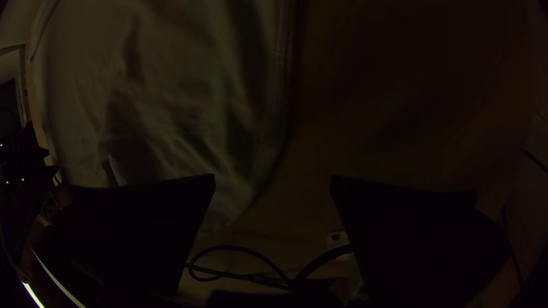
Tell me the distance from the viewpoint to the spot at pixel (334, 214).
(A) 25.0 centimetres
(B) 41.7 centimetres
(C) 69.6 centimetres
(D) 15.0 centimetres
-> (D)
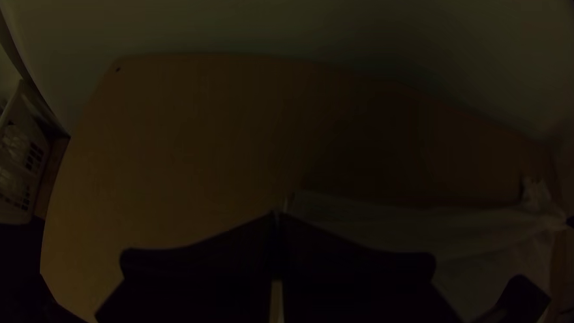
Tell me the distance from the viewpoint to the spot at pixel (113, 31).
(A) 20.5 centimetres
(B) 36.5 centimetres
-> (A)
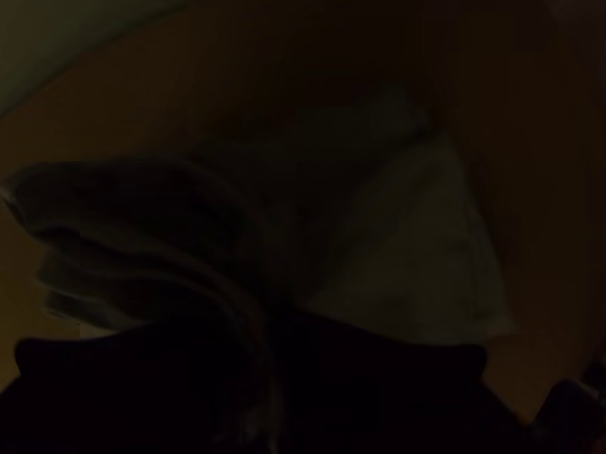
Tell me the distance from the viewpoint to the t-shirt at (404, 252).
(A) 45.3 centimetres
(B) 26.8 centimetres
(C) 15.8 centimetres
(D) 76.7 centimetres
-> (C)
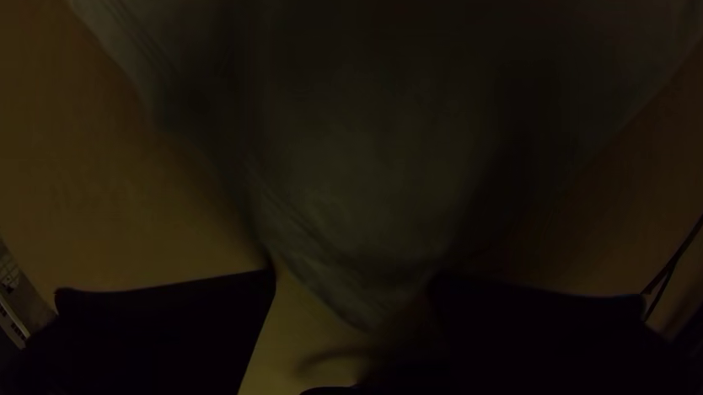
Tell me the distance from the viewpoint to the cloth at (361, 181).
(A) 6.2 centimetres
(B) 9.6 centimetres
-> (B)
